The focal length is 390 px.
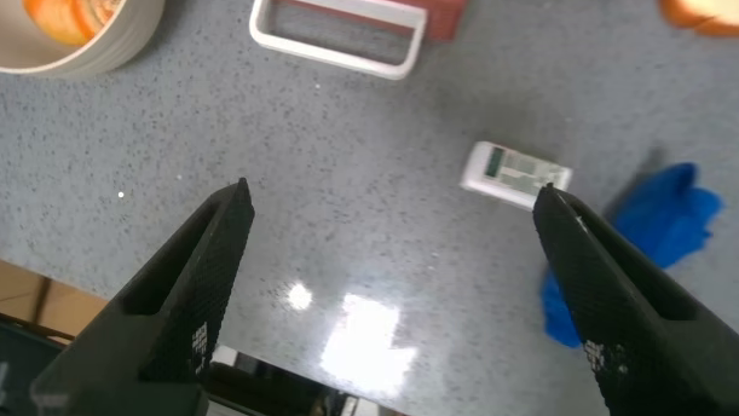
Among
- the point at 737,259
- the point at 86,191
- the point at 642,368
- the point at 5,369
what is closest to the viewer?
the point at 642,368

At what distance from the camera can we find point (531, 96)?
36.7 centimetres

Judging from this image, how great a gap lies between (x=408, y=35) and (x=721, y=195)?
31.9 centimetres

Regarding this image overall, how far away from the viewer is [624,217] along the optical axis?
0.336 metres

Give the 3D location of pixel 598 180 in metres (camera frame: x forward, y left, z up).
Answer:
(0.364, -0.211, 0.025)

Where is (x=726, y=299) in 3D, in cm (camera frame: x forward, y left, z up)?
(35.7, -32.4, -8.3)

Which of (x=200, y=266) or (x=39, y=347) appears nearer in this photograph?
(x=200, y=266)

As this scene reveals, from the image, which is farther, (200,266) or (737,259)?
(737,259)

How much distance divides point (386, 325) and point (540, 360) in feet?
0.487

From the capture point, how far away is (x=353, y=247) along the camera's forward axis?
382mm

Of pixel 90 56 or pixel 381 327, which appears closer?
pixel 90 56

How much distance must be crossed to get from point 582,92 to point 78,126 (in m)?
0.501

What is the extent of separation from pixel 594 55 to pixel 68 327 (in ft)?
2.066

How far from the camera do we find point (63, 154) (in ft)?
1.321

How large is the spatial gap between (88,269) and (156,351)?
0.429m

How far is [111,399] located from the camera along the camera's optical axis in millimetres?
56

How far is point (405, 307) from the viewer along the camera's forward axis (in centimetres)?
37.9

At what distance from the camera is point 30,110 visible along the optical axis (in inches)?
15.92

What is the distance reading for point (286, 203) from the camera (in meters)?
0.386

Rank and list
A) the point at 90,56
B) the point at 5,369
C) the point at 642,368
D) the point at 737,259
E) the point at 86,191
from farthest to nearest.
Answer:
the point at 5,369 > the point at 86,191 > the point at 737,259 > the point at 90,56 > the point at 642,368

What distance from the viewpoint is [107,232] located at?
401 millimetres

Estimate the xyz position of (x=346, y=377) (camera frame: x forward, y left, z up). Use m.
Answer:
(0.384, 0.023, -0.168)

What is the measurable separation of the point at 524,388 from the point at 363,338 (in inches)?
6.30
